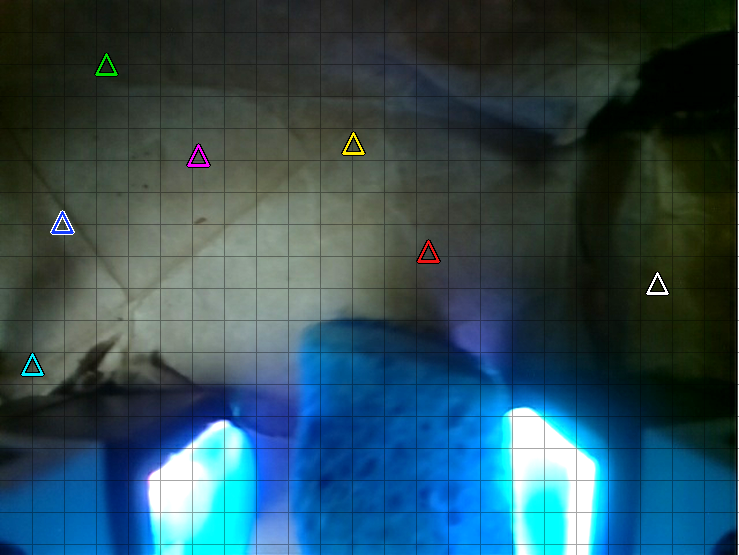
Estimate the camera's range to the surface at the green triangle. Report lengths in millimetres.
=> ~64 millimetres
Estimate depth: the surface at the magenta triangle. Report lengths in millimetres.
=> ~65 millimetres
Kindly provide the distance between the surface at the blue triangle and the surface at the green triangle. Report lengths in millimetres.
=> ~29 millimetres
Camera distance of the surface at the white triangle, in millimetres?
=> ~71 millimetres
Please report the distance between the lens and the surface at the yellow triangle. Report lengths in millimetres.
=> ~67 millimetres
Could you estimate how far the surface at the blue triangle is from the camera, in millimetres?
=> ~63 millimetres
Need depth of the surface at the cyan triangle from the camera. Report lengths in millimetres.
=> ~61 millimetres
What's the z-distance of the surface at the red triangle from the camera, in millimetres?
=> ~69 millimetres
